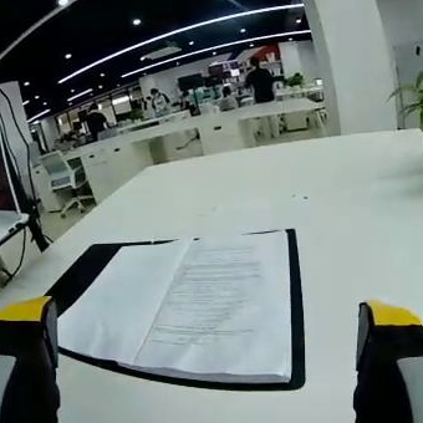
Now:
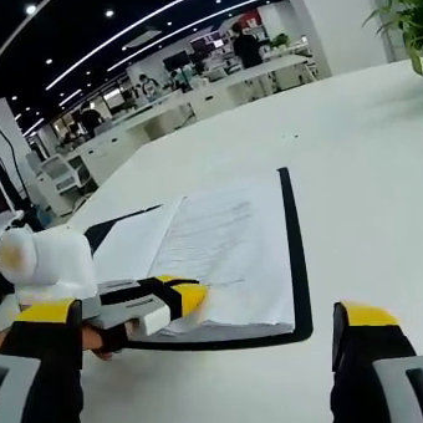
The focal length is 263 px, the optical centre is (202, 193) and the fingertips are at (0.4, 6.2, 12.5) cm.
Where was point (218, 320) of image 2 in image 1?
[221, 364]
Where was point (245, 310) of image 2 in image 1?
[246, 358]
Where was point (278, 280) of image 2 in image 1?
[278, 335]
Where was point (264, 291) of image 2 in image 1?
[265, 343]
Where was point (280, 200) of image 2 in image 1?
[286, 261]
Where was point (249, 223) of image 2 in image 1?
[256, 280]
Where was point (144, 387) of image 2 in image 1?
[146, 412]
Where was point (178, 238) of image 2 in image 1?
[188, 281]
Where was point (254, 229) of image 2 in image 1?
[261, 286]
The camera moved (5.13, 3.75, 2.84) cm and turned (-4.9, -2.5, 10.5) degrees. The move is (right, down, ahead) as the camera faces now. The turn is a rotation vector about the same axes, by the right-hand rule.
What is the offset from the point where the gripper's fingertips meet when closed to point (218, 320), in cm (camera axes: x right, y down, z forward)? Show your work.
In image 1: (221, 364)
Lens distortion: too large to triangulate
Estimated depth ≈ 22.2 cm
Right of the camera ≈ 1.5 cm
Down from the camera ≈ 11.7 cm
From the fingertips = (right, down, depth) - fingertips = (1.5, 11.7, 22.2) - (0.4, 6.2, 12.5) = (1.1, 5.5, 9.7) cm
Would closing now pinch that exact spot? no
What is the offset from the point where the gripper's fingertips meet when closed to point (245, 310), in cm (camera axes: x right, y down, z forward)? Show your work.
In image 1: (246, 358)
Lens distortion: too large to triangulate
Estimated depth ≈ 22.0 cm
Right of the camera ≈ 3.9 cm
Down from the camera ≈ 10.6 cm
From the fingertips = (right, down, depth) - fingertips = (3.9, 10.6, 22.0) - (0.4, 6.2, 12.5) = (3.5, 4.4, 9.5) cm
Would closing now pinch that exact spot? no
